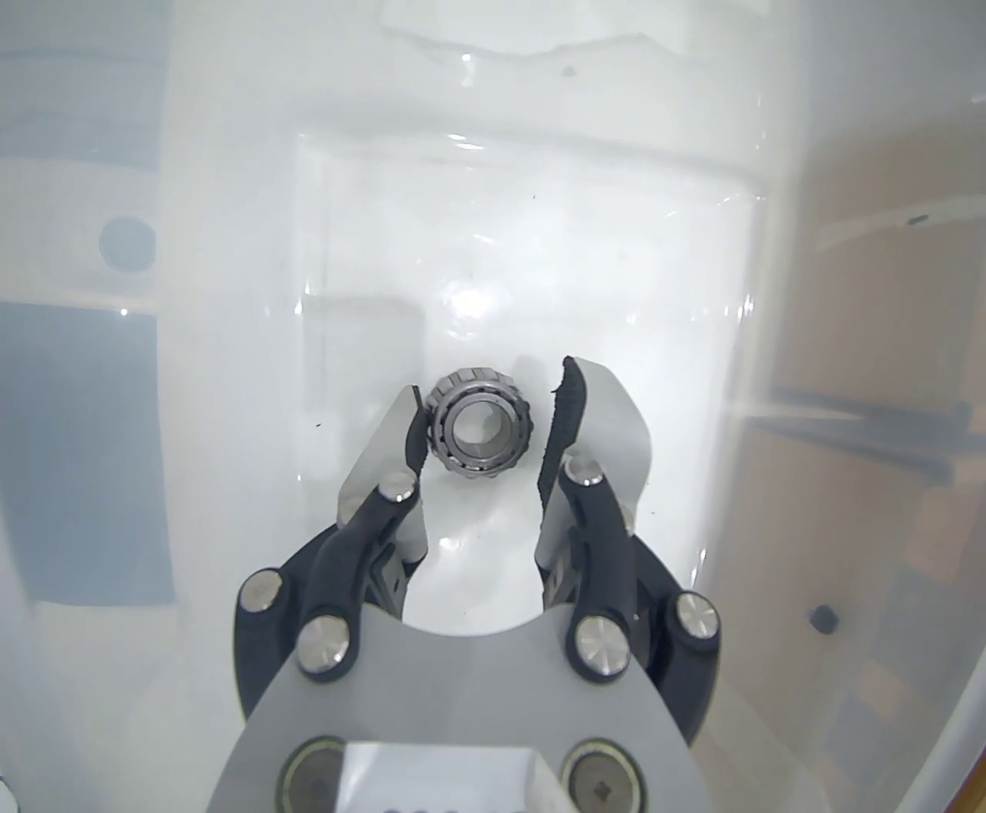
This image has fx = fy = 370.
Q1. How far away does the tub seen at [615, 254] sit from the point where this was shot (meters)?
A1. about 0.132 meters

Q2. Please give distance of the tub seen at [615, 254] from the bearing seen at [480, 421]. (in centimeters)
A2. about 7.8 centimeters

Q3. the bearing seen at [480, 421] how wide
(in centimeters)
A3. about 3.2 centimeters

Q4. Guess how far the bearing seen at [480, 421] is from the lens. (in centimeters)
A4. about 13.0 centimeters

